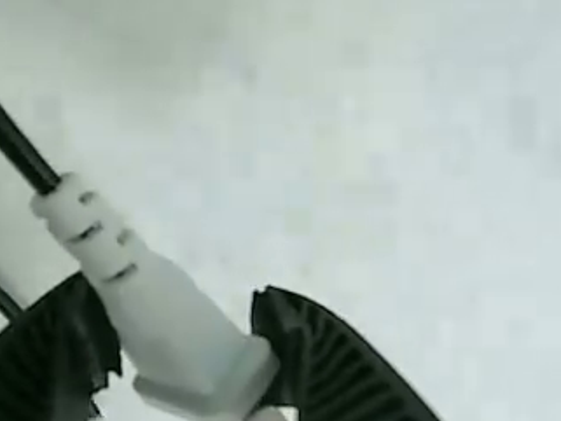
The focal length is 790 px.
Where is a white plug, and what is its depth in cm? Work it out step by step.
Position in the image: (207, 372)
Opposite edges: (133, 362), (198, 288)
Apparent size = √((198 - 133)² + (362 - 288)²) = 98 px
Actual size ≈ 1.5 cm
Depth = focal length · actual size / apparent size = 790 · 1.5 / 98 = 12.1 cm
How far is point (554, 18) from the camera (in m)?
0.153
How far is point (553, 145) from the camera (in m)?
0.163
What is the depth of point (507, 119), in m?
0.160
